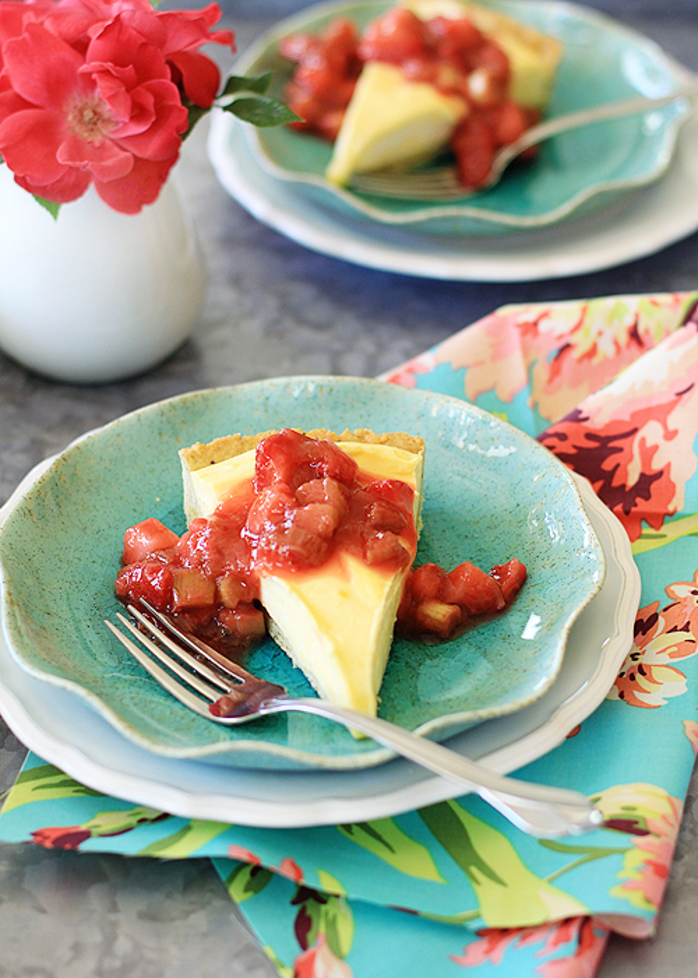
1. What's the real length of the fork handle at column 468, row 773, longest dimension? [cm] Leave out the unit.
10.8
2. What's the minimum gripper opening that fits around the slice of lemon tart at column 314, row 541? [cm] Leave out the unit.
8.1
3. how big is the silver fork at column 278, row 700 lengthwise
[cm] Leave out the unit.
17.4
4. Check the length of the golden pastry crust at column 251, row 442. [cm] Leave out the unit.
9.6
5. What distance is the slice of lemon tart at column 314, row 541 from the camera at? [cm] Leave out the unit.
50.8
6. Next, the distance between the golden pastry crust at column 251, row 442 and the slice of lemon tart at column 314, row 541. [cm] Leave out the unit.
8.1
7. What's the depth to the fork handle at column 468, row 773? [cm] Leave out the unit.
44.9
